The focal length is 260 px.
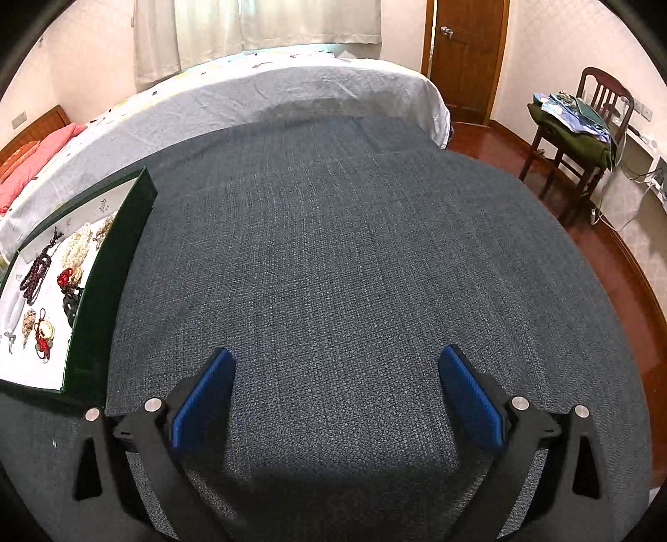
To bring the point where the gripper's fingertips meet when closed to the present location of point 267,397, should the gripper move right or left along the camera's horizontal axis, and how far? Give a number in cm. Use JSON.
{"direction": "left", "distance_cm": 3.2}

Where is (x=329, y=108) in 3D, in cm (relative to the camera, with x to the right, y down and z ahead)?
(-1.1, -27.7, 34.7)

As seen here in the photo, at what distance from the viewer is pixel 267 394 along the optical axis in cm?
10.4

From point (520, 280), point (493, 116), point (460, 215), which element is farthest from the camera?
point (493, 116)

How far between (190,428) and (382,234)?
0.15 meters

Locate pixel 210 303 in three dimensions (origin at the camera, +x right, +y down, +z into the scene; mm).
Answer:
(-72, 14, 133)

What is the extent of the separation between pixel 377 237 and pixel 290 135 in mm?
225

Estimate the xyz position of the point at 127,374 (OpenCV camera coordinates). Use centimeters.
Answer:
(-12.1, 5.5, 10.3)

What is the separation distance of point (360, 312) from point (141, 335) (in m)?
0.13

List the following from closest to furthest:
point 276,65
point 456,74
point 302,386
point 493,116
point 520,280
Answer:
point 302,386 < point 520,280 < point 276,65 < point 456,74 < point 493,116

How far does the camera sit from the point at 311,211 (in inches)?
7.01

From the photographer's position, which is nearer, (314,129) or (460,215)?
(460,215)

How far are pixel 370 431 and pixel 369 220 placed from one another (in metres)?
0.13

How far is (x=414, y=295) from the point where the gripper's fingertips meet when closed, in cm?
4.9

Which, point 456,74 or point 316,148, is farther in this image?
point 456,74

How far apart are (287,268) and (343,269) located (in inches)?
1.27

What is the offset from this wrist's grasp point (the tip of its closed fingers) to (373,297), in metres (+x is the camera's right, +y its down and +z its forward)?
(0.018, -0.027, 0.004)

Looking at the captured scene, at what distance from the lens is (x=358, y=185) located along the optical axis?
0.646ft

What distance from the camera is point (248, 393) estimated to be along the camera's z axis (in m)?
0.10

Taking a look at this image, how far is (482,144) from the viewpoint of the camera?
1.52m

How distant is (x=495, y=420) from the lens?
0.06 meters

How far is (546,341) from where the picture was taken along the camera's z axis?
4.36 inches

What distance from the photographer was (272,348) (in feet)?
0.39

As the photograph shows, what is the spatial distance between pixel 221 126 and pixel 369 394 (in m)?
0.42

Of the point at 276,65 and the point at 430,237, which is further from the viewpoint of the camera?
the point at 276,65

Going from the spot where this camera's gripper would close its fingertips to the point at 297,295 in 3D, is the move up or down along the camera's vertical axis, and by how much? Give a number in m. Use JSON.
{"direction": "up", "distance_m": 0.028}

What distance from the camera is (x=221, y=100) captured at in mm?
299
